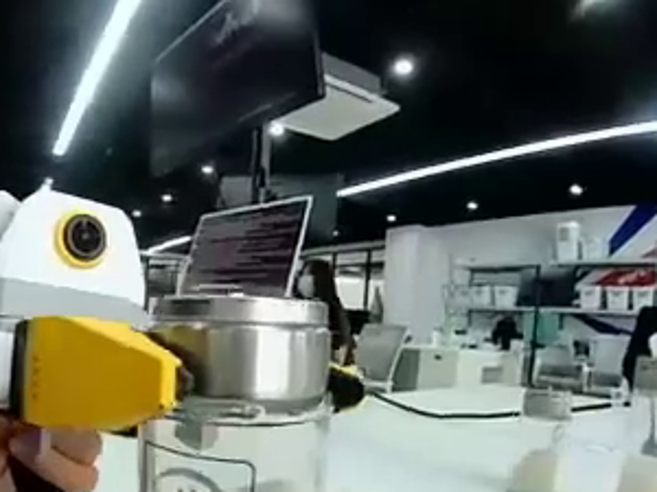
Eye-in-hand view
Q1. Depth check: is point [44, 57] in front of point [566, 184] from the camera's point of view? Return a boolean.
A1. true

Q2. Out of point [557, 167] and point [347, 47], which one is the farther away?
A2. Point [557, 167], it's more distant.

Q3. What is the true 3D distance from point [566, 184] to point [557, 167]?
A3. Close to 0.32 m.

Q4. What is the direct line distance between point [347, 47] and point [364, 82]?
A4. ~0.38 m

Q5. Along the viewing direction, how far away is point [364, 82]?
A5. That's 3.23 m.

